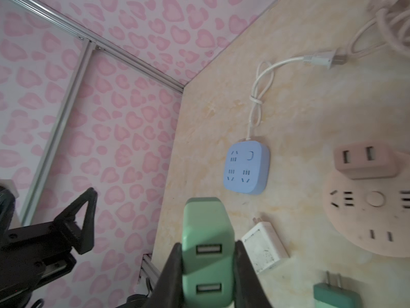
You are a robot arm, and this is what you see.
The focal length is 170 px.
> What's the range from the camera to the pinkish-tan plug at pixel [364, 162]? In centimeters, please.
16.0 centimeters
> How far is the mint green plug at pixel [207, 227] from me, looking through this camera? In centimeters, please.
8.0 centimeters
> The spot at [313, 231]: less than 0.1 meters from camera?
Nope
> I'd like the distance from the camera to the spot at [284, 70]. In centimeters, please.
35.9 centimeters
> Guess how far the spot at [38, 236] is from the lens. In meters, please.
0.198 meters
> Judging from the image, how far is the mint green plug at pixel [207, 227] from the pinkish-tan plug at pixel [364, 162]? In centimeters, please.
17.0 centimeters
